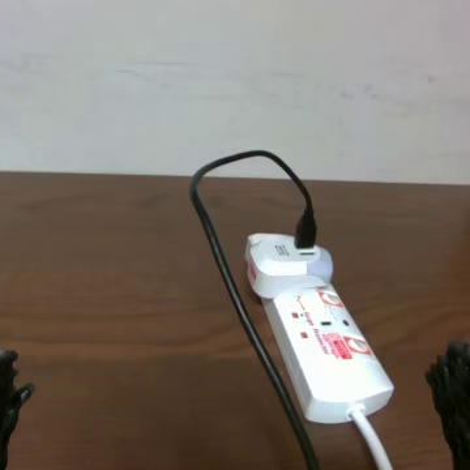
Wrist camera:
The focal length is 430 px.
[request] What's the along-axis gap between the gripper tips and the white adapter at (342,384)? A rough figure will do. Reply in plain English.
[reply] The white adapter at (342,384) lies ahead of the gripper tips, along the gripper axis, by 0.14 m.
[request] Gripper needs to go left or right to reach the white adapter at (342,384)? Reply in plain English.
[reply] In this image, the white adapter at (342,384) sits on the gripper's right.
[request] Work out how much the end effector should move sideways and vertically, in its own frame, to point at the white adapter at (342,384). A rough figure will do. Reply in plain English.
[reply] The alignment correction needed for the white adapter at (342,384) in the gripper's frame is 0.08 m to the right and 0.14 m down.
